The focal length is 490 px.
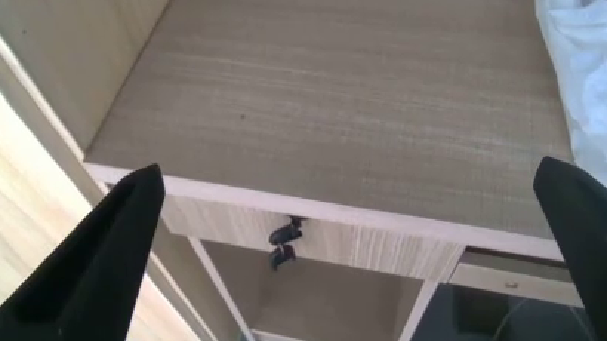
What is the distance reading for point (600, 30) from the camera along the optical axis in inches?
12.90

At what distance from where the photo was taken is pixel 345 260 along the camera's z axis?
0.483m

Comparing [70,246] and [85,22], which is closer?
[70,246]

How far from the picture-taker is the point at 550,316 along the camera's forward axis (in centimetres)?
101.2

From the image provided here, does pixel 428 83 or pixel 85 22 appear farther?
pixel 428 83

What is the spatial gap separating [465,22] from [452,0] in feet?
0.115

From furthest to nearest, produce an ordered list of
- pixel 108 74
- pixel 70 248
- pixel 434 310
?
pixel 434 310
pixel 108 74
pixel 70 248

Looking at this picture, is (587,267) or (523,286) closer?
(587,267)

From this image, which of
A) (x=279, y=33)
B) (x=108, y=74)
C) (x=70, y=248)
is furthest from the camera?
(x=279, y=33)

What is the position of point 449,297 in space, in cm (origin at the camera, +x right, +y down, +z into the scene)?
(32.4, 28.1, 105.5)

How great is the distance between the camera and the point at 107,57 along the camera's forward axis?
415 mm

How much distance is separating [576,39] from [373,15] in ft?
0.644

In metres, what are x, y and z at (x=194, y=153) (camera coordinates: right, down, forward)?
(-0.089, -0.013, 0.399)

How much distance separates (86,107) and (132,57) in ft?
0.268

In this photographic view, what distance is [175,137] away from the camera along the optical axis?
0.408m

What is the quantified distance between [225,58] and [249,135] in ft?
0.309

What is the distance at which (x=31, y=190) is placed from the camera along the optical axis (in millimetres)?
432

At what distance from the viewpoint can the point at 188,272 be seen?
2.159 ft

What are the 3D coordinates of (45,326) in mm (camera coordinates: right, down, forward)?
(-43, 26, 79)

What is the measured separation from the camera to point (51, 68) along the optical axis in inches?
13.72

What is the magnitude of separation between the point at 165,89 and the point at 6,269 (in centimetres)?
41.4

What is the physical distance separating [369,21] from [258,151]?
7.27 inches

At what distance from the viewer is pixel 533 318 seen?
3.324 ft
